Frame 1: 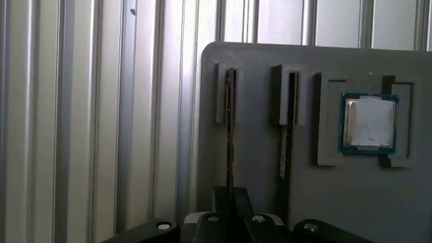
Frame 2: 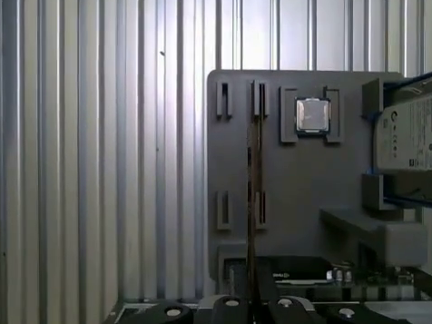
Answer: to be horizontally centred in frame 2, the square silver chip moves left.
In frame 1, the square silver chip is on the right.
